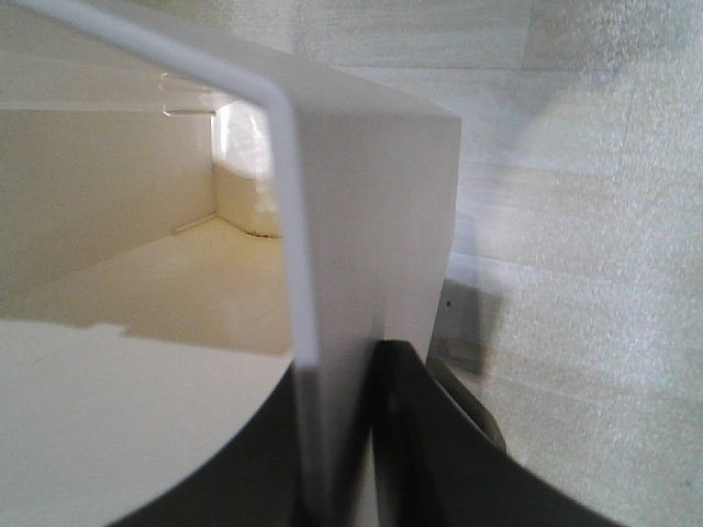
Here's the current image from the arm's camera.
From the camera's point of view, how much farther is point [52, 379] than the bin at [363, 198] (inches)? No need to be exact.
7 inches

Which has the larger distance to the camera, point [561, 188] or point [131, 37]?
point [561, 188]

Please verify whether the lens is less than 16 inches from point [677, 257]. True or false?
false

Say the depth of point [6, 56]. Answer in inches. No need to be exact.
13 inches

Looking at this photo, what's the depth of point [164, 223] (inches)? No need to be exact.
22 inches

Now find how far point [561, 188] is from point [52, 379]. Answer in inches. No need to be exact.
24 inches

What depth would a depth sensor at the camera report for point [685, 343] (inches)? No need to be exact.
26 inches

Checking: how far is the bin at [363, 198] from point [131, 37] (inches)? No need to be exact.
2 inches

